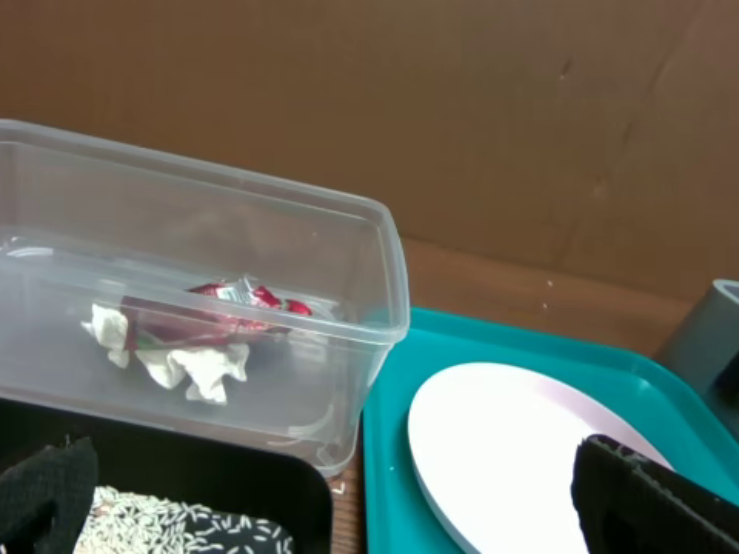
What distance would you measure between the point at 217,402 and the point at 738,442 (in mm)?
413

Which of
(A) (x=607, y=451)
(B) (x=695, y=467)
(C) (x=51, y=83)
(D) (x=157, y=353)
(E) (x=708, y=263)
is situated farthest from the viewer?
(E) (x=708, y=263)

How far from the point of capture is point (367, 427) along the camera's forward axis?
1.063 ft

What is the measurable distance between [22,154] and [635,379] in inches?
21.88

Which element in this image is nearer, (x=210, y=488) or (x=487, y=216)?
(x=210, y=488)

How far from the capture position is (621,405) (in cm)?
43.4

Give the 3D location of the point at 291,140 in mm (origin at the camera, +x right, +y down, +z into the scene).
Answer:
(-92, -159, 581)

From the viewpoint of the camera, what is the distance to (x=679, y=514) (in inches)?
2.76

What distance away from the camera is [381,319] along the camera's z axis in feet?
0.995

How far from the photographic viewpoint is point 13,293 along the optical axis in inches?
9.43

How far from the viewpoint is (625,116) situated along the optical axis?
0.571 m

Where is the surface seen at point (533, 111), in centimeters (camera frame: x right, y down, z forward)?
(18.1, -18.4, 56.6)

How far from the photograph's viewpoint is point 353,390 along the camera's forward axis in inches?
11.16

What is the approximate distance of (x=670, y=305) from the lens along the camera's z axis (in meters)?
0.665

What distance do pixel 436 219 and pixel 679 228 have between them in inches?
11.85

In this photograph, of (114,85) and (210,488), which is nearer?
(210,488)

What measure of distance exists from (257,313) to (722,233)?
64.0cm
